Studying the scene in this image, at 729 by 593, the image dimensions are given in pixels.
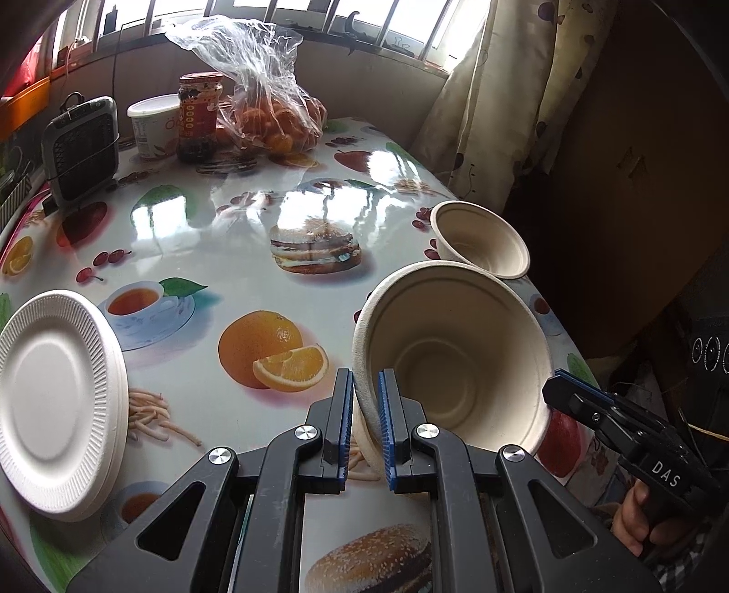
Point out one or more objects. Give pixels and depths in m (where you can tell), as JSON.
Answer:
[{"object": "red-labelled jar", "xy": [197, 117], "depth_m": 0.265}, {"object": "small black heater", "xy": [81, 148]}, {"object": "curtain", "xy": [492, 91], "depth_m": 0.421}, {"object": "white tub", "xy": [152, 121]}]

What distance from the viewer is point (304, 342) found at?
21.1 cm

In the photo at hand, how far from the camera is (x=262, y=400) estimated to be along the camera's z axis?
0.573 ft

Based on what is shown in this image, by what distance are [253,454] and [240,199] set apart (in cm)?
30.1

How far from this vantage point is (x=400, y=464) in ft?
0.23

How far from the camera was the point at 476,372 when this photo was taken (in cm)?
18.6

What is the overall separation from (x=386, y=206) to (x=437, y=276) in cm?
23.4

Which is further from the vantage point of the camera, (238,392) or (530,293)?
(530,293)

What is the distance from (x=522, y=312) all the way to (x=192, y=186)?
1.238 feet

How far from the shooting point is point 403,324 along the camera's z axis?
169 millimetres

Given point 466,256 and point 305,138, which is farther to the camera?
point 305,138

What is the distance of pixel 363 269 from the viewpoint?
28.0cm

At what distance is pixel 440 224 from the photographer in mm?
317

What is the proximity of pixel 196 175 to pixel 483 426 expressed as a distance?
1.390 feet

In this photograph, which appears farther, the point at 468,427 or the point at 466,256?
the point at 466,256

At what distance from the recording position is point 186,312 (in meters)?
0.19

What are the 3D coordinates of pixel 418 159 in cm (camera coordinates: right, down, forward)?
(16.8, -43.6, 74.3)

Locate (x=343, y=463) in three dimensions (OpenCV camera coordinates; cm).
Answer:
(-0.5, 4.6, 7.2)
